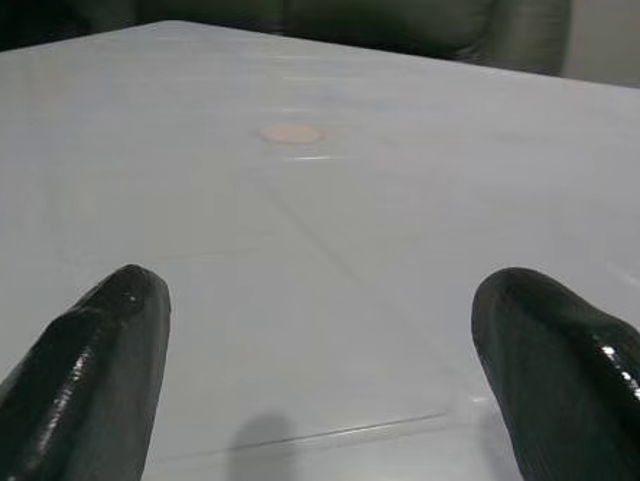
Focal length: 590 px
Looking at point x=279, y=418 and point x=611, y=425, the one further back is point x=279, y=418.
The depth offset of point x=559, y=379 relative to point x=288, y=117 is -387 mm.
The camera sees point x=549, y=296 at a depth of 86 mm.
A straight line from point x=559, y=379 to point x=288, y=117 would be 407 mm long.
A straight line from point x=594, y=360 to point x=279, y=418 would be 117 mm long.
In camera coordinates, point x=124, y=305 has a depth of 79 mm.
